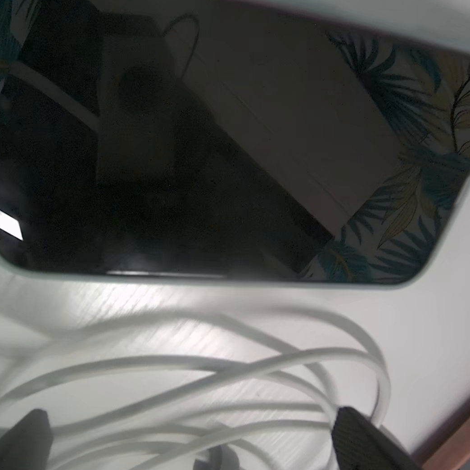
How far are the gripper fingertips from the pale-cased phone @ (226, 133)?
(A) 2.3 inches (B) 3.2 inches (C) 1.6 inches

B

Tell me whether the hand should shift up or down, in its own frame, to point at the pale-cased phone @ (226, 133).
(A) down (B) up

B

